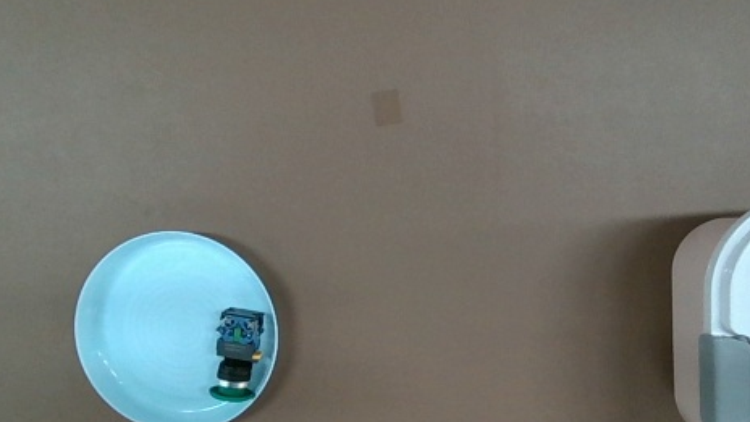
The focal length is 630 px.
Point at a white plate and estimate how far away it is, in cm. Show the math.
Pixel: (155, 296)
Edge pixels: (75, 332), (277, 332)
Apparent size = 277 − 75 = 202 px
True size ≈ 18.4 cm
Depth = focal length × true size / apparent size = 630 × 18.4 / 202 = 57.4 cm
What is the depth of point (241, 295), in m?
0.566
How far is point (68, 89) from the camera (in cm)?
55.6
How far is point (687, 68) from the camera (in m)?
0.534
